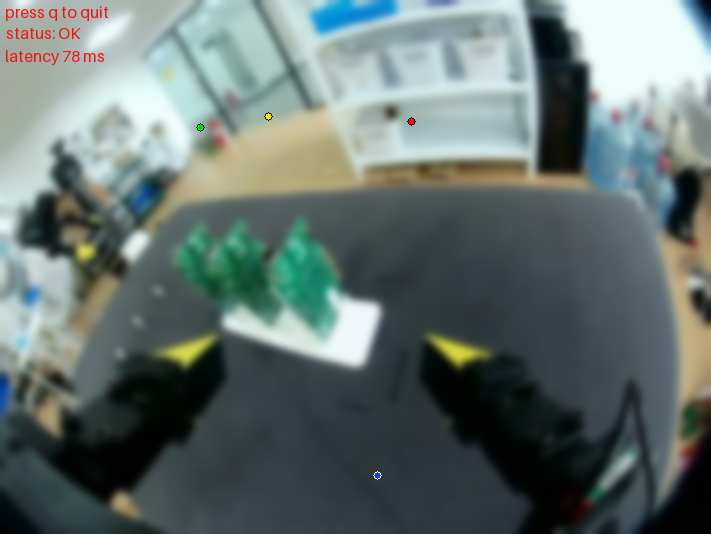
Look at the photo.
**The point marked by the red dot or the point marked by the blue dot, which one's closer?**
The point marked by the blue dot.

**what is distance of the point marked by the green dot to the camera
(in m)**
3.70 m.

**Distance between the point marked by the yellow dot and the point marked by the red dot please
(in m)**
2.62 m.

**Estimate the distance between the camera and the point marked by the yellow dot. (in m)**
3.41 m.

